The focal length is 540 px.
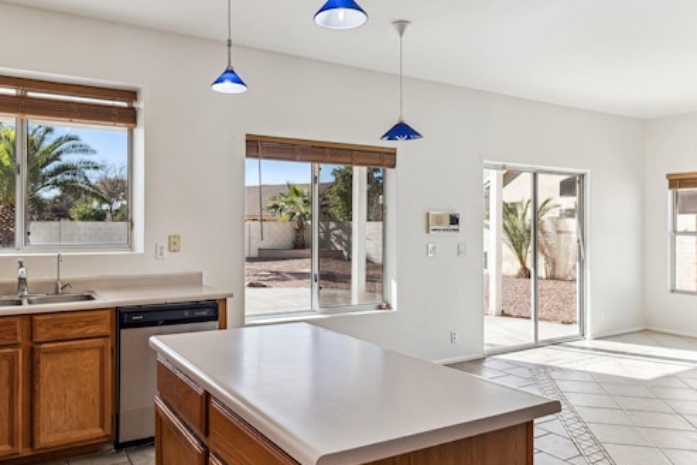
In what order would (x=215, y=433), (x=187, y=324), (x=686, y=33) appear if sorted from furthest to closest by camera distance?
1. (x=686, y=33)
2. (x=187, y=324)
3. (x=215, y=433)

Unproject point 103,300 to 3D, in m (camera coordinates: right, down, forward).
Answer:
(-1.41, 0.39, 3.03)

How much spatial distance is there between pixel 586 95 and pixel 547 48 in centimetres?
181

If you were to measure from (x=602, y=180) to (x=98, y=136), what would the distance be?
18.7 ft

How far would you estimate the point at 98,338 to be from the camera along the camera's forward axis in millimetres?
3008

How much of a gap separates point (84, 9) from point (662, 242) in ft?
22.6

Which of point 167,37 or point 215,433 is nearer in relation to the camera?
point 215,433

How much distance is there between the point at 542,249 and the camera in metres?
6.34

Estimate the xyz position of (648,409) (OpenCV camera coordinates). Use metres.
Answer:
(2.20, 1.30, 4.19)

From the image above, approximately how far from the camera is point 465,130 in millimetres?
5374

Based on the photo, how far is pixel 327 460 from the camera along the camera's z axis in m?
1.10

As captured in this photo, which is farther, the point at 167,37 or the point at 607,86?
the point at 607,86

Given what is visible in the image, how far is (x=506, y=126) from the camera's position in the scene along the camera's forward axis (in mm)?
5731

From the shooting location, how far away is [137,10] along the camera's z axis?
3.31m

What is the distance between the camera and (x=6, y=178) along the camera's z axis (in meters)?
3.35

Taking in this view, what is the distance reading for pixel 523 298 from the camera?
620 centimetres

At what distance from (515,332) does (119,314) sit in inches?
174

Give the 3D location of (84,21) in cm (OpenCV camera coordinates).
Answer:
(-174, -138, 340)

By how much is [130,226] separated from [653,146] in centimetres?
646

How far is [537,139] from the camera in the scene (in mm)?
6021

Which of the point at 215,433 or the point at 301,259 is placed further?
the point at 301,259

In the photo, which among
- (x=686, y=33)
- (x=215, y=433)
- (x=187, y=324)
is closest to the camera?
(x=215, y=433)

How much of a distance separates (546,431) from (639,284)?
14.1ft
